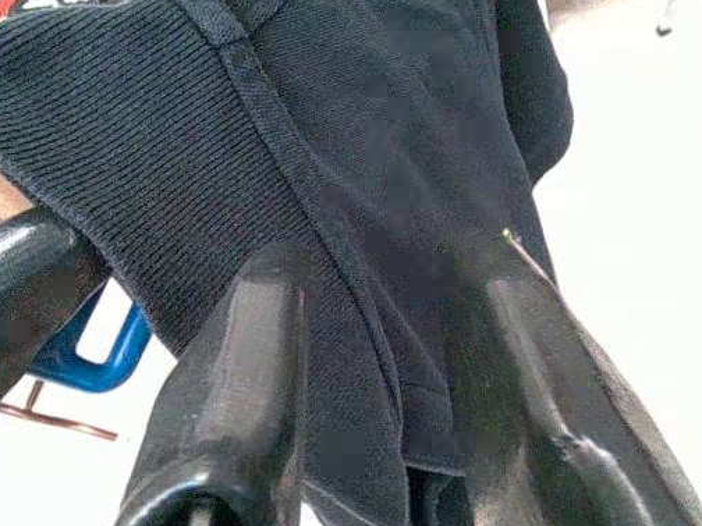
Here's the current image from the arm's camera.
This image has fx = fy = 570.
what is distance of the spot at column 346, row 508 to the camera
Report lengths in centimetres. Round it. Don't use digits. fourteen centimetres
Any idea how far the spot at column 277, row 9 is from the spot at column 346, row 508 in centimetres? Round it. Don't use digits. twelve centimetres
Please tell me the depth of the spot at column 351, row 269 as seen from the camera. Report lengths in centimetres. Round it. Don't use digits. twelve centimetres
